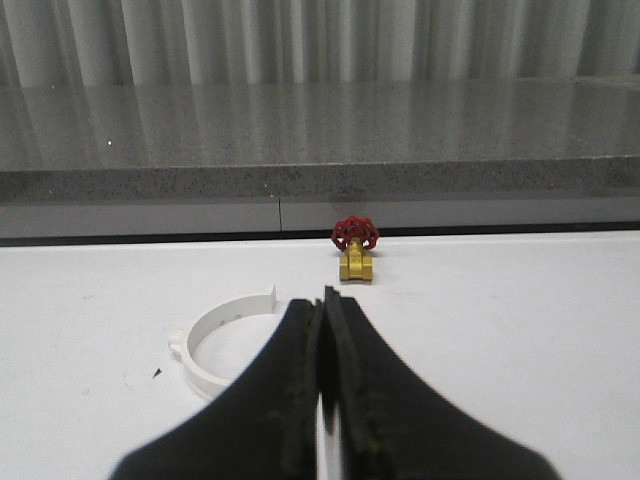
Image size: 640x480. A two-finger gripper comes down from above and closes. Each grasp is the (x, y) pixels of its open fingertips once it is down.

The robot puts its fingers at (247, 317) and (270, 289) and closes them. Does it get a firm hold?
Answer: Yes

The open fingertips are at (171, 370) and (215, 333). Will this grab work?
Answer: No

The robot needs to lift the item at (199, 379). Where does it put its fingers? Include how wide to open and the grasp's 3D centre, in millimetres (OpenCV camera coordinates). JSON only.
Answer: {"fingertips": [[170, 380], [207, 361]], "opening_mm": 31, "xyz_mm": [-101, 117, 378]}

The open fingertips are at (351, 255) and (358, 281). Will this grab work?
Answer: No

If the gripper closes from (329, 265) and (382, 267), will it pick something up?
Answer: Yes

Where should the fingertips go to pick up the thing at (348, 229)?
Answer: [[322, 263], [385, 266]]

